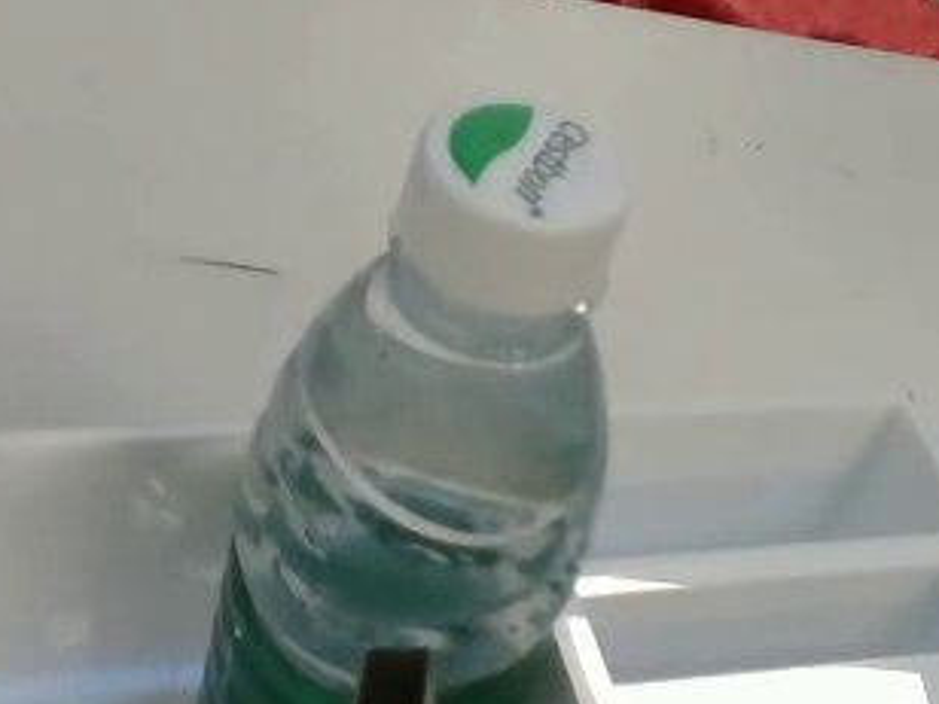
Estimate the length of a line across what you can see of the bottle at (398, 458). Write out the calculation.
Physical size ≈ 5.7 cm
Opposite edges: (257, 432), (598, 497)
Size in pixels = √((598 - 257)² + (497 - 432)²) = 347 px
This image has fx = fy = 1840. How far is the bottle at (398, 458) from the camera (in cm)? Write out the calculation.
Distance = focal length · physical size / size in pixels = 1840 · 5.7 / 347 = 30.2 cm
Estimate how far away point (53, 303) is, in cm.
49.0
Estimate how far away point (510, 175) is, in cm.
26.2
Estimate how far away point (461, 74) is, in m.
0.603
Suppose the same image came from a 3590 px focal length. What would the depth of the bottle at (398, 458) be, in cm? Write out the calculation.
Distance = focal length · physical size / size in pixels = 3590 · 5.7 / 347 = 59.0 cm
